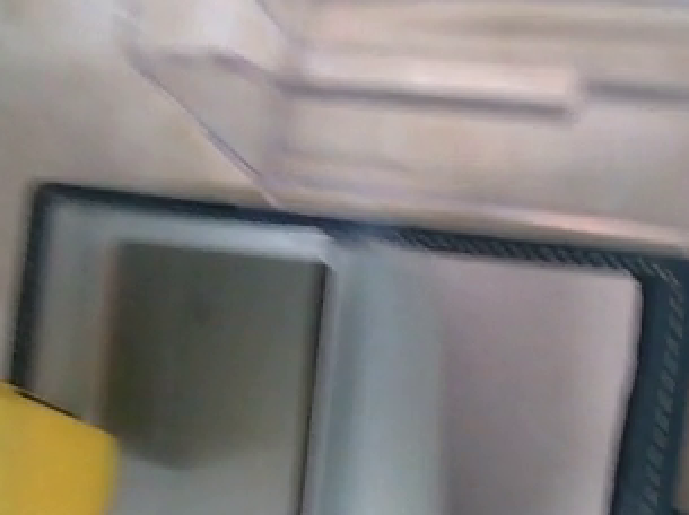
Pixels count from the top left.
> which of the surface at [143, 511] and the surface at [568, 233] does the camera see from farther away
surface at [143, 511]
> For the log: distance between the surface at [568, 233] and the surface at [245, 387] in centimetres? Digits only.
6.7
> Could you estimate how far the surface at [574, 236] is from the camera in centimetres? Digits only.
15.6
